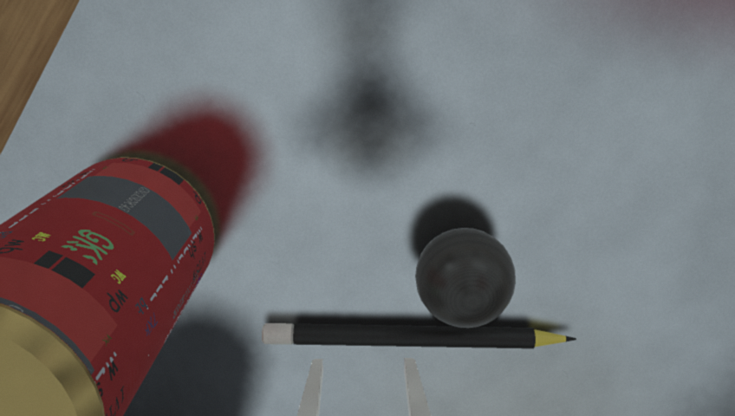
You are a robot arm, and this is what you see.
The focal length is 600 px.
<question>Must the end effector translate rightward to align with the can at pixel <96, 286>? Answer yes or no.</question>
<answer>no</answer>
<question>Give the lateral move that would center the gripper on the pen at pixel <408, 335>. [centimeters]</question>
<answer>For the pen at pixel <408, 335>: 2.0 centimeters right.</answer>
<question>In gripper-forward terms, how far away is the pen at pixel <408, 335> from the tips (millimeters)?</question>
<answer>Around 89 millimeters to go.</answer>
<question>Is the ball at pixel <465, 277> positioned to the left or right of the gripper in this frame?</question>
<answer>The ball at pixel <465, 277>? right.</answer>
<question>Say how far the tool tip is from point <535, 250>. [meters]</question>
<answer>It measures 0.123 meters.</answer>
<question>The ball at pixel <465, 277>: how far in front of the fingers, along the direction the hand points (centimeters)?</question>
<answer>About 5.9 centimeters along the axis.</answer>
